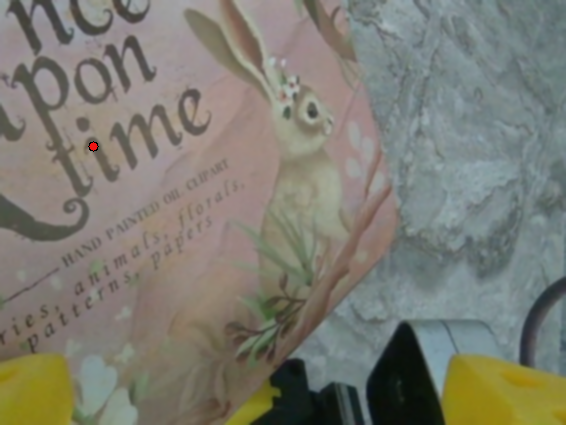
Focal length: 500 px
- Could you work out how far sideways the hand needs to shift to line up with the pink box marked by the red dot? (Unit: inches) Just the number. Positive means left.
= 1.3
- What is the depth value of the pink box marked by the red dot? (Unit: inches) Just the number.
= 3.9
